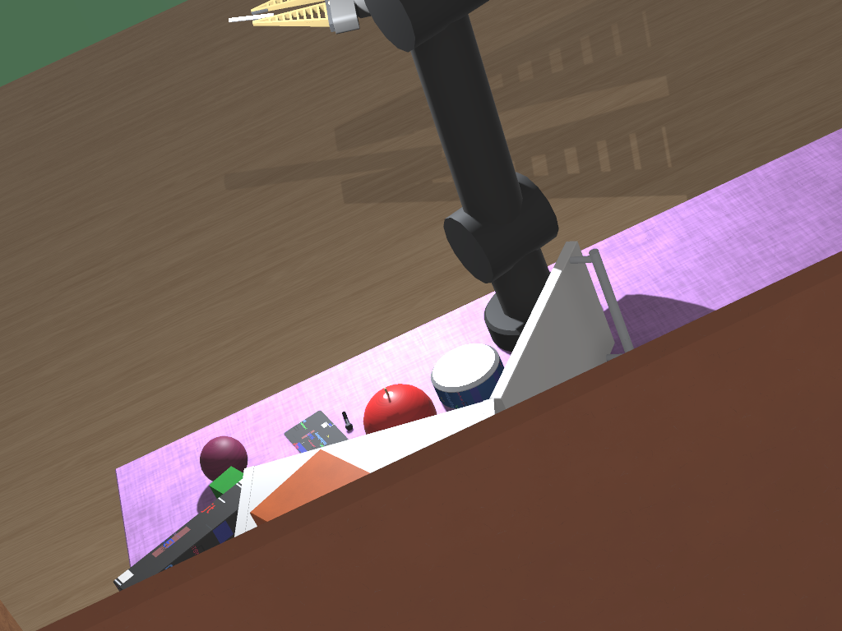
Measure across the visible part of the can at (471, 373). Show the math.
True size ≈ 8.3 cm
Edges: (435, 389), (501, 361)
Size in pixels = √((501 - 435)² + (389 - 361)²) = 72 px
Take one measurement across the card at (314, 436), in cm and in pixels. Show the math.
True size ≈ 5.3 cm
Edges: (297, 448), (334, 424)
Size in pixels = √((334 - 297)² + (448 - 424)²) = 44 px
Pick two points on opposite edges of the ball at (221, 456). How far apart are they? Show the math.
True size ≈ 5.6 cm
Edges: (199, 463), (245, 450)
Size in pixels = √((245 - 199)² + (463 - 450)²) = 48 px
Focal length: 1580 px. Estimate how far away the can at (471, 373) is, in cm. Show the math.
Distance from the camera = focal length · true size / size in pixels = 1580 · 8.3 / 72 = 182.1 cm
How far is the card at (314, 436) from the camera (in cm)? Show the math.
Distance from the camera = focal length · true size / size in pixels = 1580 · 5.3 / 44 = 190.3 cm
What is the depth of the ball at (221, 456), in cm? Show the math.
Distance from the camera = focal length · true size / size in pixels = 1580 · 5.6 / 48 = 184.3 cm
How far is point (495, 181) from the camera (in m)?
1.751
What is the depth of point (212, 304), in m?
4.095
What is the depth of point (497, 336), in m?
1.880
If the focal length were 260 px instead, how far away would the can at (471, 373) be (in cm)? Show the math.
Distance from the camera = focal length · true size / size in pixels = 260 · 8.3 / 72 = 30.0 cm
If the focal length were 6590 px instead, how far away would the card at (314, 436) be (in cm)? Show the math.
Distance from the camera = focal length · true size / size in pixels = 6590 · 5.3 / 44 = 793.8 cm
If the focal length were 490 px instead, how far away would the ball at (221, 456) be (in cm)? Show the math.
Distance from the camera = focal length · true size / size in pixels = 490 · 5.6 / 48 = 57.2 cm
